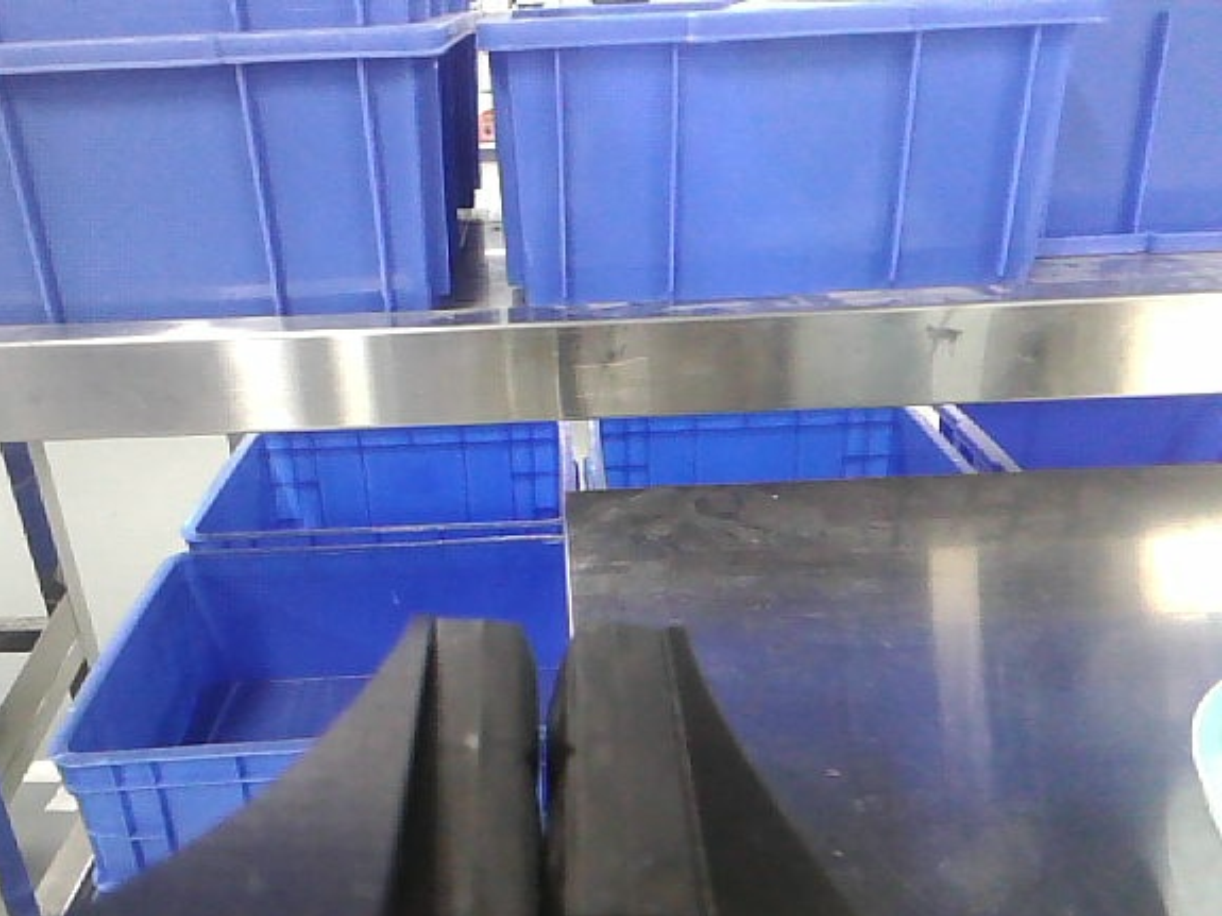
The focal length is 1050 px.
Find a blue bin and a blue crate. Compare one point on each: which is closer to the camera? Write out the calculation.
Blue bin: pixel (700, 149), depth ≈ 62.6 cm
Blue crate: pixel (247, 649), depth ≈ 110.6 cm
Compare the depths: 62.6 < 110.6
Closer: blue bin
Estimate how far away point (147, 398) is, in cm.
59.8
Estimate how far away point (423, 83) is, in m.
0.586
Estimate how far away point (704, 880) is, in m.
0.075
